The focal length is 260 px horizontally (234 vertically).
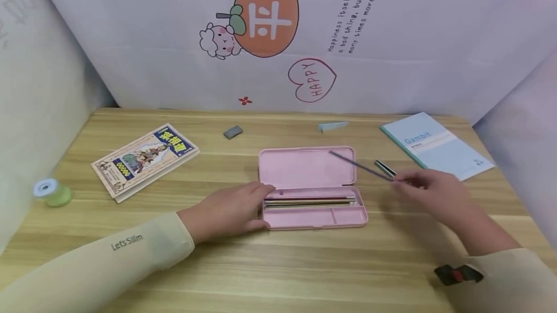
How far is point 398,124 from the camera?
0.690 metres

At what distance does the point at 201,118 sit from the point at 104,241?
0.416m

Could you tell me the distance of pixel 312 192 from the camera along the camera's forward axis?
1.801 ft

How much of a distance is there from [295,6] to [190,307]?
59.5 cm

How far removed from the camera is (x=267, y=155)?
529 mm

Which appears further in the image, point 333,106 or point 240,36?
point 333,106

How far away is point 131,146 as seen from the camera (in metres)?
0.587

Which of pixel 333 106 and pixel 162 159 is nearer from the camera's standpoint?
pixel 162 159

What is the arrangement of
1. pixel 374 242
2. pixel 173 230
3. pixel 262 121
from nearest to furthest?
pixel 173 230
pixel 374 242
pixel 262 121

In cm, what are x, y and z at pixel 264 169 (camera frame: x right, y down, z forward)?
(-3.0, 3.1, 53.4)

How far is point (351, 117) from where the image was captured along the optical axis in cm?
69.9

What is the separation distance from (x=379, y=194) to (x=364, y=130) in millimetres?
191

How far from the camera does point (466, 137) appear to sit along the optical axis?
687 millimetres

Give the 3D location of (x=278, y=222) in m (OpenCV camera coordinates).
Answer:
(0.000, 0.139, 0.492)

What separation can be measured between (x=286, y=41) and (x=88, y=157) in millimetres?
529

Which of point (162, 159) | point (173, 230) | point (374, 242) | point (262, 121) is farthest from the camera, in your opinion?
point (262, 121)

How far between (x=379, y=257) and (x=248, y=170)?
12.14 inches

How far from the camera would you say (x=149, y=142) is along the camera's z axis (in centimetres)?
59.7

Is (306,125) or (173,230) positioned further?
(306,125)

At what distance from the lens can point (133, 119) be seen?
2.114 feet

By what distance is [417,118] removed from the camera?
702 millimetres

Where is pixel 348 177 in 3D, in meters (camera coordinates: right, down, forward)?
(0.146, 0.050, 0.559)

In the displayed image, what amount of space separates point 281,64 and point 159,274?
1.709 feet
